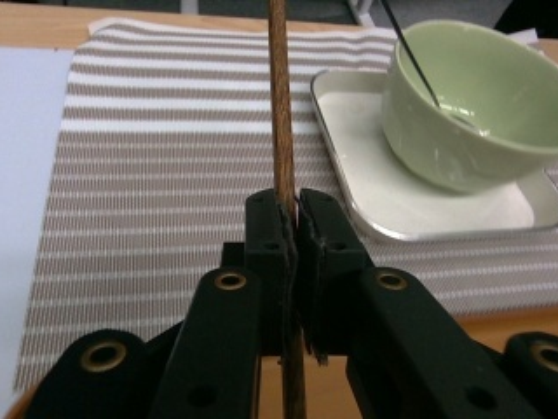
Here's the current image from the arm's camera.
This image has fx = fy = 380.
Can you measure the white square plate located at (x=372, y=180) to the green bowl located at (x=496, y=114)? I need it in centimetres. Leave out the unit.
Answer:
10.7
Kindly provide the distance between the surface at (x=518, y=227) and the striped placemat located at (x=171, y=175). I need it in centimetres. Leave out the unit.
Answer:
22.7
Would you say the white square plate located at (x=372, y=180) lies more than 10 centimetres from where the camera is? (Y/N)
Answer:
Y.
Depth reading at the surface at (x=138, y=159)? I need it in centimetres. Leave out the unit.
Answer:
22.8
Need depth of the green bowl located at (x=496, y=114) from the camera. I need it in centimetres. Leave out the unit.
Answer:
27.9
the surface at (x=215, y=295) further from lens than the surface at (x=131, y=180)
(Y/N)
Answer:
N.
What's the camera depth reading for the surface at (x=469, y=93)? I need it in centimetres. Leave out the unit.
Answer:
28.3
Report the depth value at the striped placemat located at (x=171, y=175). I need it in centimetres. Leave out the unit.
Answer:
22.7
